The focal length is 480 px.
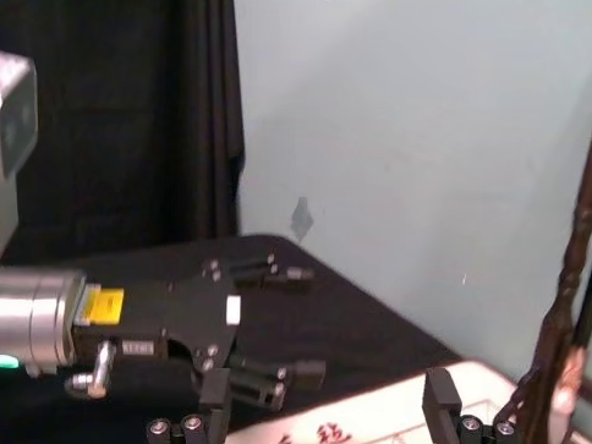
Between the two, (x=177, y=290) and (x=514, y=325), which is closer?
(x=177, y=290)

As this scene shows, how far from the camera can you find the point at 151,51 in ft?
2.872

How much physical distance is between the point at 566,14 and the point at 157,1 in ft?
2.311

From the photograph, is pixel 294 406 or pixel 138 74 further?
pixel 138 74

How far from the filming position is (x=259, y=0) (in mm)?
842

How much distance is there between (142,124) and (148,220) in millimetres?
188

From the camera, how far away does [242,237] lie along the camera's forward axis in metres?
0.839

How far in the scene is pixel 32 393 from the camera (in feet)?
1.378

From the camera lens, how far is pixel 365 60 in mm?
605

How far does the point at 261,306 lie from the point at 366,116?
274 mm

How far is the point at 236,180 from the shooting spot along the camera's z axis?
39.92 inches

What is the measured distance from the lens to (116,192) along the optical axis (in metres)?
0.903

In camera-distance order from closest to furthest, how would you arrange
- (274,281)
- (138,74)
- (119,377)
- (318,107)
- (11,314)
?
(11,314), (274,281), (119,377), (318,107), (138,74)

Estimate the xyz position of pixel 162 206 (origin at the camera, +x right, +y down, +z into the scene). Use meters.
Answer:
(-0.267, -0.032, 0.966)

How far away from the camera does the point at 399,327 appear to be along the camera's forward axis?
553mm

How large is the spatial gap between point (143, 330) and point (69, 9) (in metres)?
0.696

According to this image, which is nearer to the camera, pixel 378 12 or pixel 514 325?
pixel 514 325

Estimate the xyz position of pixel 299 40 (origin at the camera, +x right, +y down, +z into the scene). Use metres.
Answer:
(0.005, -0.277, 0.741)

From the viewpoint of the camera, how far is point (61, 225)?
858mm

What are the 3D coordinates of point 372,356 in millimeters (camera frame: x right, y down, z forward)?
(79, 139, 494)

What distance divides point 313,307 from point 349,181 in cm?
18.4

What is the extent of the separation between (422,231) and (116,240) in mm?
617

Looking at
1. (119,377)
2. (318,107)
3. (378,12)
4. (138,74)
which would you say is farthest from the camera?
(138,74)
